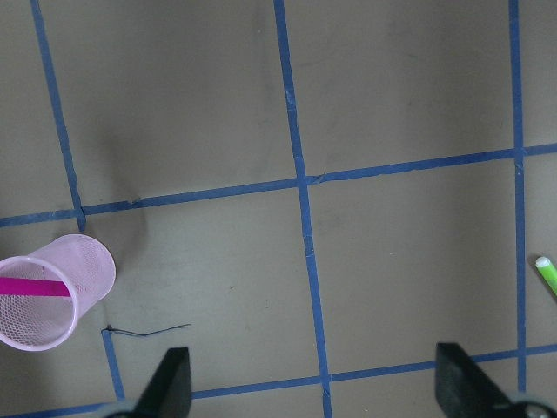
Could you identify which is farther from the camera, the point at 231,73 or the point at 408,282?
the point at 408,282

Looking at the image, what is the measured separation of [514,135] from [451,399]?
1.266ft

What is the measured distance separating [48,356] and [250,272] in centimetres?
26.1

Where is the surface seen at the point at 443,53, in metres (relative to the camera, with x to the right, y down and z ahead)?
(0.166, -0.159, 0.418)

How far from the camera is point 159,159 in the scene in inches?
17.03

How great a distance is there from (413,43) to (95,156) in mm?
355

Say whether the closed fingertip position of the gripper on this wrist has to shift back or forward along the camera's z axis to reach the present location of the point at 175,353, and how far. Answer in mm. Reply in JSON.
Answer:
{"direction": "back", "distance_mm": 20}

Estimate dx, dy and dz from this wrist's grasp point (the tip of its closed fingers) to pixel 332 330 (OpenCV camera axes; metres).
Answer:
(0.046, 0.086, 0.313)

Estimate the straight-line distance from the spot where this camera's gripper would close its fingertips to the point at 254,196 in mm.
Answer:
294

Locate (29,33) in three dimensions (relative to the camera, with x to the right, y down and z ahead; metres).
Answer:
(-0.259, -0.176, 0.407)

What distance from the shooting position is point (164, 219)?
1.458ft

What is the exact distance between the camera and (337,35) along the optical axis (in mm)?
412

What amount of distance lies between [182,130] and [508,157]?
0.354 m

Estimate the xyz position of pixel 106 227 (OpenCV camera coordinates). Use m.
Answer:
(-0.196, 0.024, 0.445)

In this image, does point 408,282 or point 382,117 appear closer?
point 382,117

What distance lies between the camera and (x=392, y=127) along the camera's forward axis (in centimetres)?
43.1

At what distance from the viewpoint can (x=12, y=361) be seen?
472 mm

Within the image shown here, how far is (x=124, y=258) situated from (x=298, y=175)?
21.5 cm

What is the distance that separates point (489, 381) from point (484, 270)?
0.384 m

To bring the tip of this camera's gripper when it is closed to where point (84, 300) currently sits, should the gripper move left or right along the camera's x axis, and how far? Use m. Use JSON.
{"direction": "left", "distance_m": 0.199}

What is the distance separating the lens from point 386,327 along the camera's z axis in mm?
473

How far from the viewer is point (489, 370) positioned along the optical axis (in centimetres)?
48.6

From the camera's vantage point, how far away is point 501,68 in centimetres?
42.1

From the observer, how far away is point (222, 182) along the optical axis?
438mm
